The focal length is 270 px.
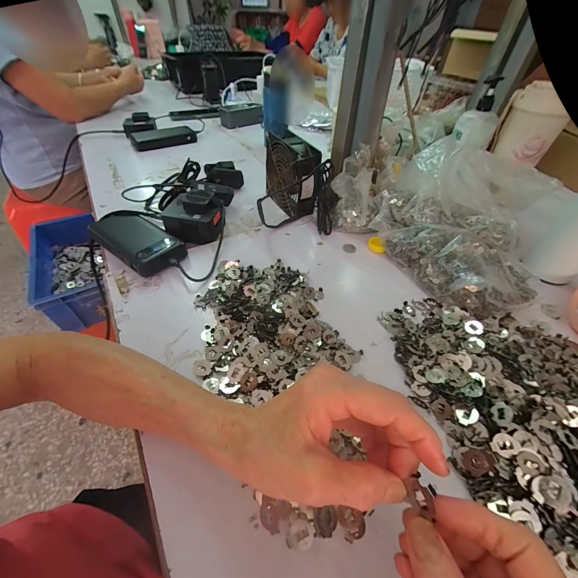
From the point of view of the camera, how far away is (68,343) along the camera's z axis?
0.778ft

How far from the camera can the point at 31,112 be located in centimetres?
83.9

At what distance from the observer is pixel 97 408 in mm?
222

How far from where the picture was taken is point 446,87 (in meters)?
0.751

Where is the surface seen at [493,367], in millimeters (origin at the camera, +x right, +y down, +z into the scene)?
(196, 75, 262)

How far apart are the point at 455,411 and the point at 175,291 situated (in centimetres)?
33.7

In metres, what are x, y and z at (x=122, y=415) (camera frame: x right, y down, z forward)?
(-0.134, 0.102, 0.221)

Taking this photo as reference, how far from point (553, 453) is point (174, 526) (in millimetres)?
287

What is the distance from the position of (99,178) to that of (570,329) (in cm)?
106.7

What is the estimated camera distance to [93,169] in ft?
2.574

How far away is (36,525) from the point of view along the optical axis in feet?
0.951

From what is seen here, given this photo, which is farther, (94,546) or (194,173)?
(194,173)

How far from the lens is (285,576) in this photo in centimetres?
18.1

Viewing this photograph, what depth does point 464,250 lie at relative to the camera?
0.368 metres

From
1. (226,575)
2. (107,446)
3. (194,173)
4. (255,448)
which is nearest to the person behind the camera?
(255,448)

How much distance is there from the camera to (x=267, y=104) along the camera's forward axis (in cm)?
66.9

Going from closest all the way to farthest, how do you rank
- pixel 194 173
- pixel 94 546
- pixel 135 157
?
pixel 94 546 → pixel 194 173 → pixel 135 157

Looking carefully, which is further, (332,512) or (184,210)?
(184,210)

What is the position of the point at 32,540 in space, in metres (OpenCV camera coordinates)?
(-0.253, 0.248, 0.269)

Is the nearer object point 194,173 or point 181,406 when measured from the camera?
point 181,406

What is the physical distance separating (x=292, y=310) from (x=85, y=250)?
2.501 feet

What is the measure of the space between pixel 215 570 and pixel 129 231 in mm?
413

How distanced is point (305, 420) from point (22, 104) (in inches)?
48.11
